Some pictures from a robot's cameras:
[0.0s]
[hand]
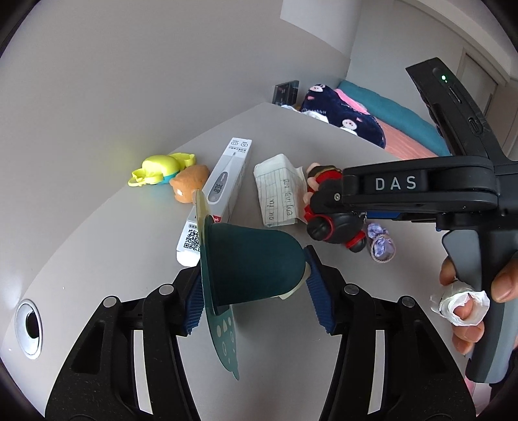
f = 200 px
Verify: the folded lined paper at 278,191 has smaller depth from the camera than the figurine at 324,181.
Nope
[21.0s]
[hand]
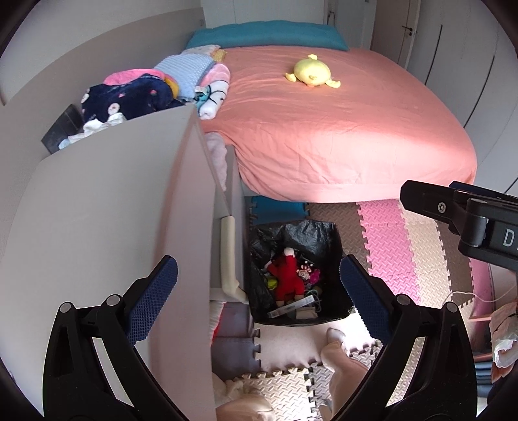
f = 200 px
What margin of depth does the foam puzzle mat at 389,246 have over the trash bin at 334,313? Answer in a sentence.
The depth of the foam puzzle mat at 389,246 minus the depth of the trash bin at 334,313 comes out to 248 mm.
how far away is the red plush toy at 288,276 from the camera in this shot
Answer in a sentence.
The distance between the lens and the red plush toy at 288,276 is 740 mm.
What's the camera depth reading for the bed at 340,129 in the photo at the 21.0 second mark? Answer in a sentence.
The depth at the bed at 340,129 in the photo at the 21.0 second mark is 648 mm.
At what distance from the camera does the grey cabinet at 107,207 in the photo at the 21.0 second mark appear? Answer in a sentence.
The grey cabinet at 107,207 in the photo at the 21.0 second mark is at a depth of 166 mm.
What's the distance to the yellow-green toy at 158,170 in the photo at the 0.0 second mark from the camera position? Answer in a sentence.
The range from the camera to the yellow-green toy at 158,170 in the photo at the 0.0 second mark is 186 mm.
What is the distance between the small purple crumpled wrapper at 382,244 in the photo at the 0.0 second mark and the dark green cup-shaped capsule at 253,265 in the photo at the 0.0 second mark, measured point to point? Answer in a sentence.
Going straight from the small purple crumpled wrapper at 382,244 in the photo at the 0.0 second mark to the dark green cup-shaped capsule at 253,265 in the photo at the 0.0 second mark covers 164 mm.
